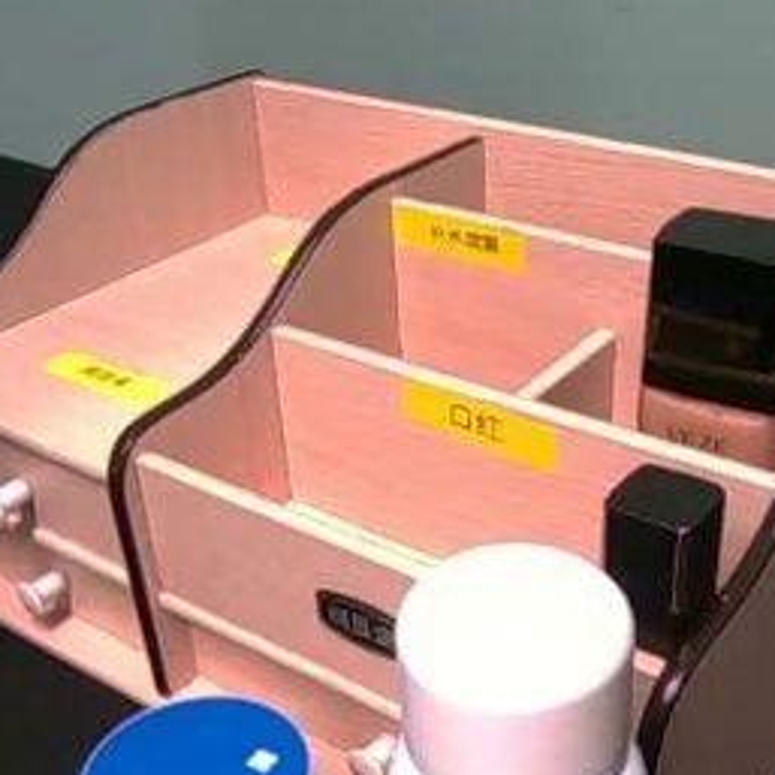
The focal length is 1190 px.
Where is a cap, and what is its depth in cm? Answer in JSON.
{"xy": [514, 631], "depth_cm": 17.3}
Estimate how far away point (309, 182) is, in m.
0.462
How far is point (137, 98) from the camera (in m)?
0.721
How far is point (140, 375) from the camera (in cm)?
37.1
